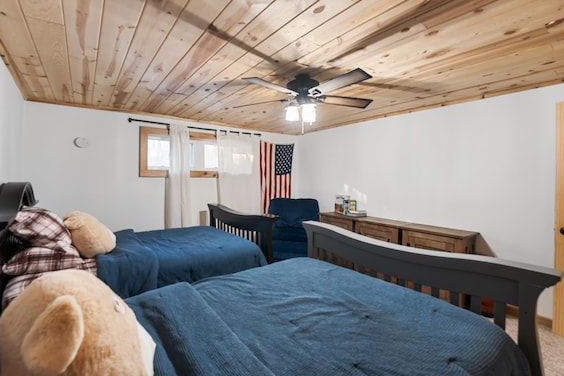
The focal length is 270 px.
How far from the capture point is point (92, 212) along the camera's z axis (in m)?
3.34

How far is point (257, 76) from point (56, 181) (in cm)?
272

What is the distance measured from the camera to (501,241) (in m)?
2.81

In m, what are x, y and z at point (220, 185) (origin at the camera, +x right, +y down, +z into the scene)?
(-0.95, -0.04, 4.22)

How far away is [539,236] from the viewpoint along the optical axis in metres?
2.59

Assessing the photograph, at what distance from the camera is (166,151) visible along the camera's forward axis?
388 centimetres

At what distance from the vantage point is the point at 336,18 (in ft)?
4.82

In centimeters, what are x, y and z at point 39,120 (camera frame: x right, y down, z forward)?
(-273, -76, 306)

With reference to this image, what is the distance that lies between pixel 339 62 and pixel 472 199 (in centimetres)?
222

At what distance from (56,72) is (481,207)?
13.9 feet

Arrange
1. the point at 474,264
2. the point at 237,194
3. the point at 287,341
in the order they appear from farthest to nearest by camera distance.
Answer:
the point at 237,194 > the point at 474,264 > the point at 287,341

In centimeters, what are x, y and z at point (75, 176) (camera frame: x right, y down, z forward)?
(-247, -14, 325)

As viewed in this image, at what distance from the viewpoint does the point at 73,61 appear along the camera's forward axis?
203 cm

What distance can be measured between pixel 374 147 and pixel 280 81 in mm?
2075

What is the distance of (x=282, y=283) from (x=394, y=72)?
6.13ft

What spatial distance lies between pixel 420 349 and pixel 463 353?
0.13 metres

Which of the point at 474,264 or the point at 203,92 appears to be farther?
the point at 203,92

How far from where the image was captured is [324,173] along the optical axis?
469 centimetres

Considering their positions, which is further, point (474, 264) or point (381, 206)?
point (381, 206)

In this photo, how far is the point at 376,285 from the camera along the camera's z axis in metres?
1.49

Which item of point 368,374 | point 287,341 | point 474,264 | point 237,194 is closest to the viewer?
point 368,374

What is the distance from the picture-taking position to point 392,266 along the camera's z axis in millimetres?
1626

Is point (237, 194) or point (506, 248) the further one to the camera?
point (237, 194)
